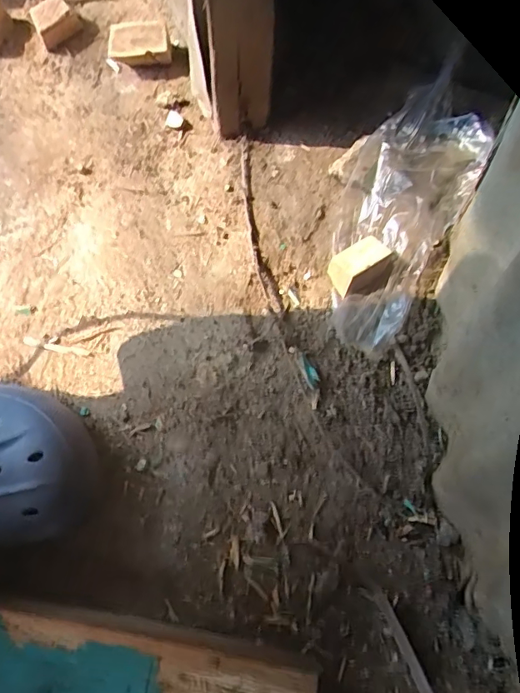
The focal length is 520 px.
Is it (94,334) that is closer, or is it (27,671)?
(27,671)

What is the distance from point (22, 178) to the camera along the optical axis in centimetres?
47.7

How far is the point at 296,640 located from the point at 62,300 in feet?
1.023

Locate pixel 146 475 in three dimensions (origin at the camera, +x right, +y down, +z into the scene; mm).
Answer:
(-83, 94, 380)

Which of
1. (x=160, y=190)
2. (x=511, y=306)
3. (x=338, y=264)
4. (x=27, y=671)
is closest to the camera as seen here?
(x=511, y=306)

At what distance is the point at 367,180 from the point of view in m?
0.442

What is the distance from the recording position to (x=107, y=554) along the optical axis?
1.194 feet

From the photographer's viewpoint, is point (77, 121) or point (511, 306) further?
point (77, 121)

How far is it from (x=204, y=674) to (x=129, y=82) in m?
0.489

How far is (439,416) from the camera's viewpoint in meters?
0.389

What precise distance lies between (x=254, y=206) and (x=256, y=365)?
0.137 metres

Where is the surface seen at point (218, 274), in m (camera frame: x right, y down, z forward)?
(-0.034, -0.059, 0.427)

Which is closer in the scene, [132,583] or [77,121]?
[132,583]

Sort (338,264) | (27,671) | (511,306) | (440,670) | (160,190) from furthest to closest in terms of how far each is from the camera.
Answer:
1. (160,190)
2. (338,264)
3. (440,670)
4. (27,671)
5. (511,306)

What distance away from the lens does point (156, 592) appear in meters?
0.355

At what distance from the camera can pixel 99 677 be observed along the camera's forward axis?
11.66 inches

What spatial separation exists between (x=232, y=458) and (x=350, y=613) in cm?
13.1

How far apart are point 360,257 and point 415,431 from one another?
14.0cm

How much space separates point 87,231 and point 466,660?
1.399ft

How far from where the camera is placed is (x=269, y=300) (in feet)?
1.416

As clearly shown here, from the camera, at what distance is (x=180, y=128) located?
47.5cm

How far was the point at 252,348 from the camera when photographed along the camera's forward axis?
0.412 metres

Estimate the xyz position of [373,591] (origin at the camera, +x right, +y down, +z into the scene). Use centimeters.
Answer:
(7.8, 16.8, 35.7)
